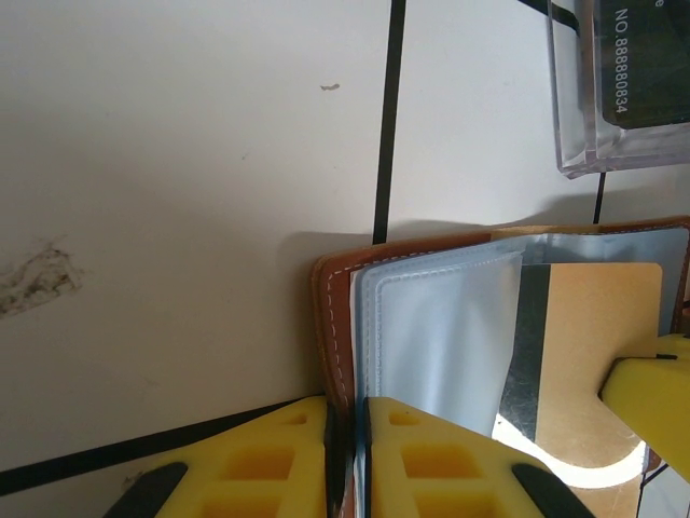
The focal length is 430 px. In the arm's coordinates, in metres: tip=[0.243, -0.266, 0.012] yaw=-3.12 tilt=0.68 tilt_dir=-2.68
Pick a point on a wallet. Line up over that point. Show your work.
Wallet: at (403, 291)
Where the gripper would land: (349, 416)
Error right in the picture ≈ 0.013 m
Error up in the picture ≈ 0.028 m
Picture right, in the arm's axes = (cos(yaw), sin(yaw)) = (cos(-3.12), sin(-3.12)) = (-1.000, -0.022)
Picture up, in the arm's axes = (-sin(yaw), cos(yaw)) = (0.022, -1.000)
Move = error right × picture right + error up × picture up = 0.013 × (-1.000, -0.022) + 0.028 × (0.022, -1.000) = (-0.012, -0.028) m
Goal = tip + move = (0.243, -0.266) + (-0.012, -0.028) = (0.231, -0.294) m
Distance to move = √((-0.012)² + (-0.028)²) = 0.030 m
Lined up to begin with (within 0.02 m)? 0.030 ≥ 0.02, so no
